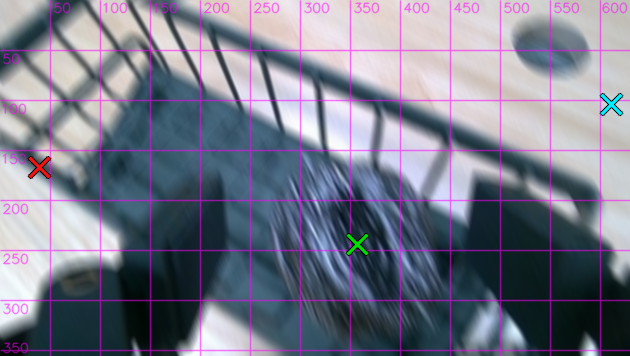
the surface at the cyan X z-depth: 24.7 cm
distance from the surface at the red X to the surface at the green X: 17.1 cm
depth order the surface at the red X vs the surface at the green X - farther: the surface at the red X
